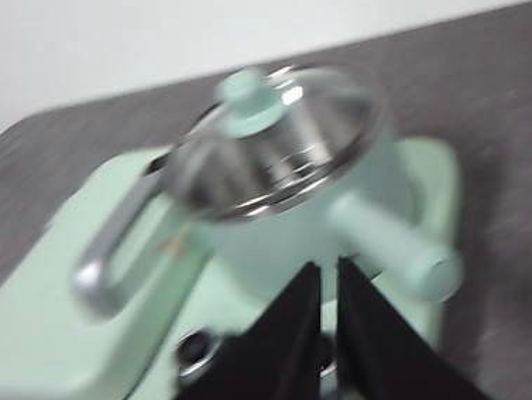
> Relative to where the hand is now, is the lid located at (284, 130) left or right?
In the photo, the lid located at (284, 130) is found to the left of the gripper.
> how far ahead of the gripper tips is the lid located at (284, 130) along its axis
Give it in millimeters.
The fingertips would come level with the lid located at (284, 130) after a forward move of 285 mm.
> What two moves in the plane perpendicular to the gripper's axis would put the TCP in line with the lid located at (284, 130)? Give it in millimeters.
The in-plane displacement from the gripper axis to the lid located at (284, 130) amounts to 28 mm to the left and 80 mm down.
